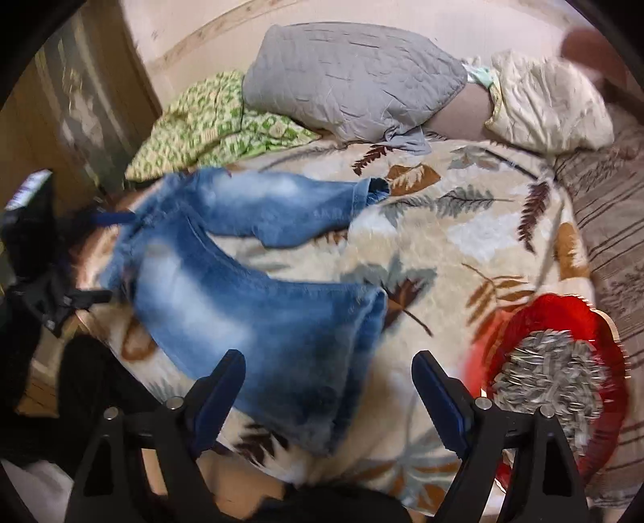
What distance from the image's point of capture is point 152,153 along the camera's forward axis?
0.601m

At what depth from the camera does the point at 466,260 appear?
0.275m

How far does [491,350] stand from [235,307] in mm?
279

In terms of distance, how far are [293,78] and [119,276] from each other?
60.6 centimetres

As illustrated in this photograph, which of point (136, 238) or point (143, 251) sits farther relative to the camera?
point (136, 238)

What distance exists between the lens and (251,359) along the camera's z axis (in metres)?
0.225

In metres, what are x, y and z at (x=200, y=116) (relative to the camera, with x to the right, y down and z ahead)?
(-0.389, -0.522, 0.569)

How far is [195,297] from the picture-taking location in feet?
0.941

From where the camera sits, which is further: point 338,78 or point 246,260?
point 338,78

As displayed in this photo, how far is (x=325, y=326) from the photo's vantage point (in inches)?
8.66

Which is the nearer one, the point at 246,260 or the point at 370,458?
the point at 370,458

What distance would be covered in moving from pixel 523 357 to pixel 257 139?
2.410ft

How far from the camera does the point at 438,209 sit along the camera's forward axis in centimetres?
33.3

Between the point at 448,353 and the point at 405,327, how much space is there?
0.053 m

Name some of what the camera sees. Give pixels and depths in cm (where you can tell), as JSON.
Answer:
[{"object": "cream pillow", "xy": [543, 101]}, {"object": "green patterned cloth", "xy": [209, 125], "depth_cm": 54.5}, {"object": "grey pillow", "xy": [346, 77], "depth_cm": 41.5}, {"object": "blanket", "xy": [463, 225], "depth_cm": 31.0}]

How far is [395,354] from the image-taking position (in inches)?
8.98

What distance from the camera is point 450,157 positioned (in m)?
0.422

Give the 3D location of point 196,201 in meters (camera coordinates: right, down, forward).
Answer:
(-0.257, -0.164, 0.428)
